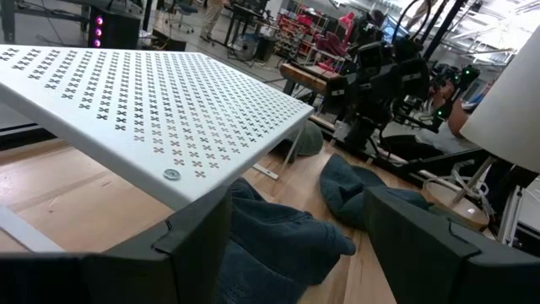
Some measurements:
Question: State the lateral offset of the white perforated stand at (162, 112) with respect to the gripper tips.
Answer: Roughly 9.3 cm left for the white perforated stand at (162, 112).

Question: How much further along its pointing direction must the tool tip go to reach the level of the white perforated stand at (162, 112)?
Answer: Close to 10.7 cm.

